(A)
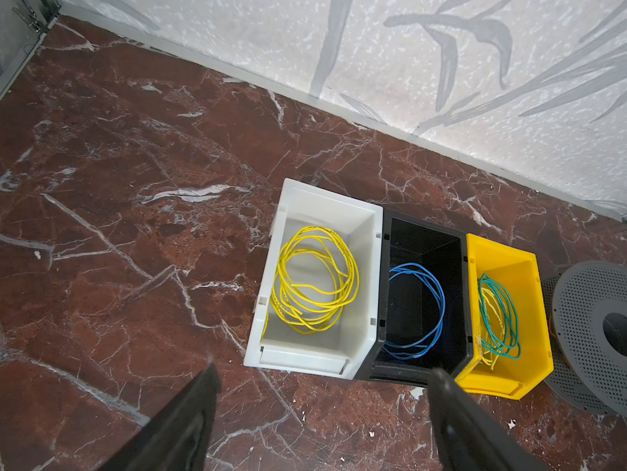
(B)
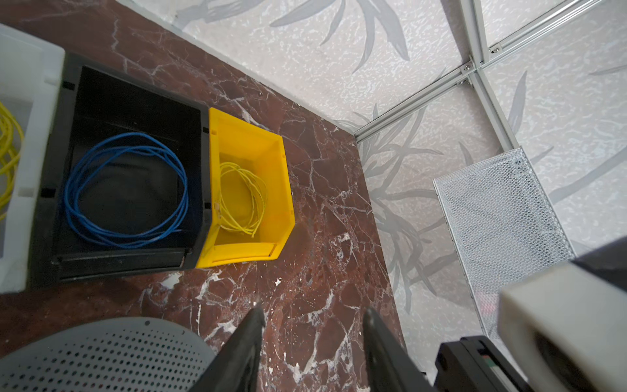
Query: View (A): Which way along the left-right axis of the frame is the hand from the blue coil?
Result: left
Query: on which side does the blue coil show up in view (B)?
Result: left
